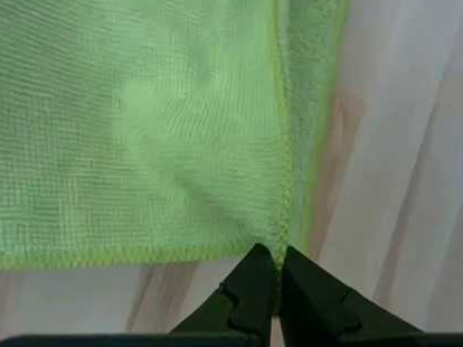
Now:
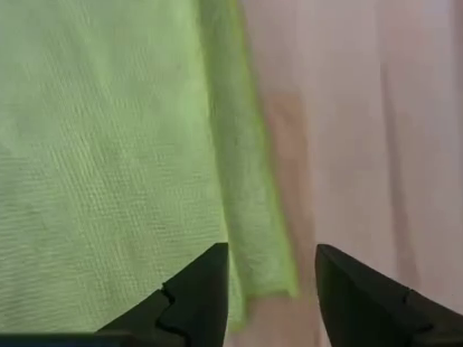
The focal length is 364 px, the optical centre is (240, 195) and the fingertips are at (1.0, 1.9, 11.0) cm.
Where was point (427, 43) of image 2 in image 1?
out of view
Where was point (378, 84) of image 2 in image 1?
[425, 121]
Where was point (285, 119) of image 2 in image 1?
[344, 120]
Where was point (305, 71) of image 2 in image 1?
[376, 84]
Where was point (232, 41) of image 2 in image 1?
[329, 34]
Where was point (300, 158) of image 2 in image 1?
[343, 156]
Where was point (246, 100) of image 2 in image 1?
[322, 91]
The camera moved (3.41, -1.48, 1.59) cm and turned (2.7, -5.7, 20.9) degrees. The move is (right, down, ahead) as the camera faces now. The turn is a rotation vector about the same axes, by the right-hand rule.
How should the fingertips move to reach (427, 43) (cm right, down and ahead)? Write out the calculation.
Same point in image 1: out of view, so can't triangulate
Depth by eye ≈ 18.2 cm
Right of the camera ≈ 9.5 cm
Down from the camera ≈ -7.7 cm
Offset = (right, down, depth) - fingertips = (9.5, -7.7, 18.2) - (1.0, 1.9, 11.0) = (8.5, -9.6, 7.2) cm
Is that point where the fingertips would close? no
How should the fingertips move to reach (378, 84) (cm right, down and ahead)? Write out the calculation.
Same point in image 1: (425, 121)
Lens distortion: small
Without the rotation = (425, 121) rotated by (-2.7, 5.7, -20.9) degrees = (431, 65)
Disparity in x = 431 - 378 = 53 px
Pixels from centre = 431 - 240 = 191 px
Depth = (focal length * move right - pixels from centre * move ahead) / disparity = (364 * 3.41 - 191 * 1.59) / 53 = (1241.24 - 303.69) / 53 = 937.55 / 53 = 17.7 cm
Right of the camera = (x - centre x) * depth / focal length = (378 - 240) * 17.7 / 364 = 6.7 cm
Down from the camera = (y - centre y) * depth / focal length = (84 - 195) * 17.7 / 364 = -5.4 cm
Offset = (right, down, depth) - fingertips = (6.7, -5.4, 17.7) - (1.0, 1.9, 11.0) = (5.7, -7.3, 6.7) cm
Is that point where the fingertips would close? no
